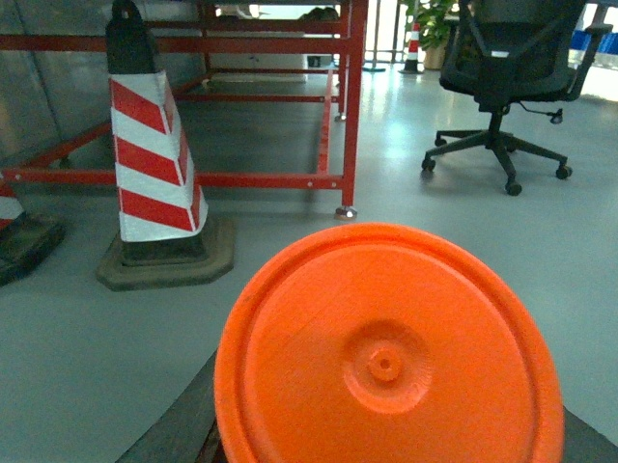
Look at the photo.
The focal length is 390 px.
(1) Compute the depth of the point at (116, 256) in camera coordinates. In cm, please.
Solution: 111 centimeters.
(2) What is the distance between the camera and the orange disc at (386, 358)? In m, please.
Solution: 0.06 meters.
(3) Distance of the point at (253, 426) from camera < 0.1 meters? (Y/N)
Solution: Y.
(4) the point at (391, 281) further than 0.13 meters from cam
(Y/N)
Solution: N.
